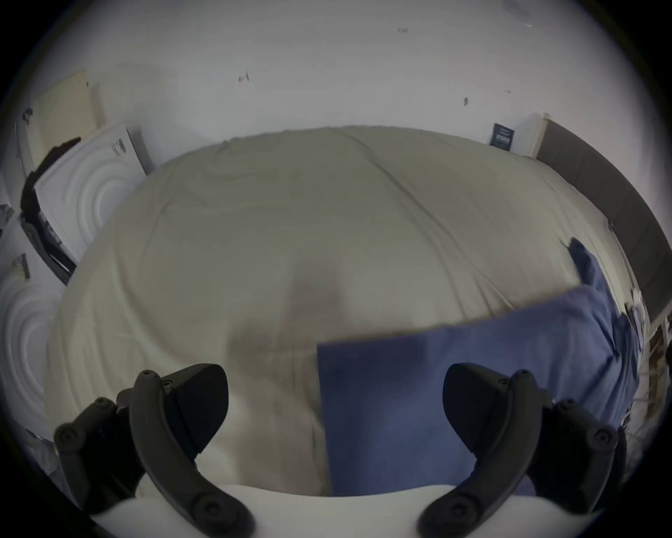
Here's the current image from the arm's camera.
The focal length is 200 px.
By my estimate, the point at <509, 232> is 22.9cm from the camera.
By my estimate, the point at <350, 276> is 18.9cm from the camera.
By my estimate, the point at <375, 167> is 34.1cm from the camera.
By my estimate, the point at <270, 433> is 10.6cm from the camera.
By my estimate, the point at <383, 327> is 15.6cm from the camera.
By my estimate, the point at <346, 399> is 12.3cm from the camera.
